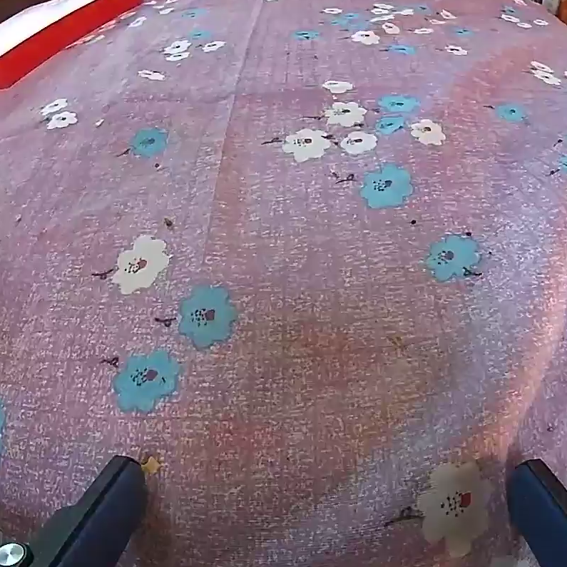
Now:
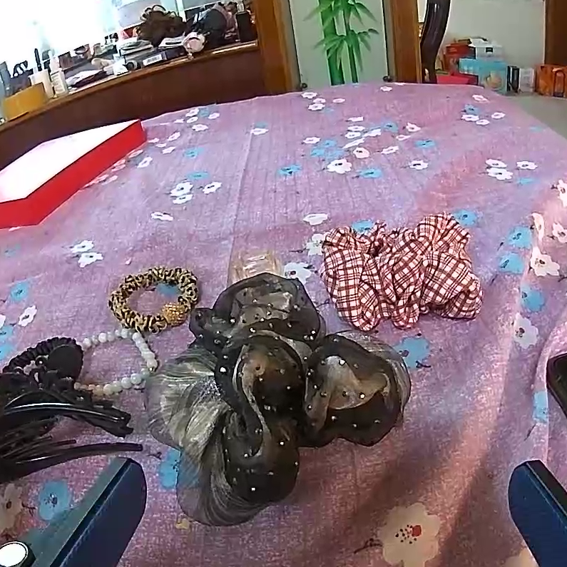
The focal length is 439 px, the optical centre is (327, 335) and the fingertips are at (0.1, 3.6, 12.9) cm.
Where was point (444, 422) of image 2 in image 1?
[502, 346]
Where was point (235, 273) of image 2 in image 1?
[235, 136]
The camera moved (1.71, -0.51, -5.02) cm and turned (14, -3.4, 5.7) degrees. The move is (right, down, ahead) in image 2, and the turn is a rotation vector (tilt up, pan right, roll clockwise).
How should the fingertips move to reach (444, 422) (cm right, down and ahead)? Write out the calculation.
Same point in image 1: (502, 346)
Lens distortion: small
Without the rotation = (502, 346) rotated by (-14, 3.4, -5.7) degrees = (545, 438)
Parallax in x = 545 − 444 = 101 px
Pixels from centre = 545 − 327 = 218 px
Depth = (focal length × move right − pixels from centre × move ahead) / parallax = (439 × 1.71 − 218 × (-5.02)) / 101 = (750.69 − (-1094.36)) / 101 = 1845.05 / 101 = 18.3 cm
Right of the camera ≈ 5.0 cm
Down from the camera ≈ 3.7 cm
From the fingertips = (right, down, depth) − fingertips = (5.0, 3.7, 18.3) − (0.1, 3.6, 12.9) = (4.9, 0.1, 5.4) cm
Is that point where the fingertips would close? no
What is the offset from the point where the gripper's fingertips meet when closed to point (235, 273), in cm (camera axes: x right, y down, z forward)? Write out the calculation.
Same point in image 1: (235, 136)
Lens distortion: too large to triangulate
Estimated depth ≈ 27.4 cm
Right of the camera ≈ -5.9 cm
Down from the camera ≈ -4.0 cm
From the fingertips = (right, down, depth) − fingertips = (-5.9, -4.0, 27.4) − (0.1, 3.6, 12.9) = (-6.0, -7.6, 14.5) cm
Is that point where the fingertips would close? no
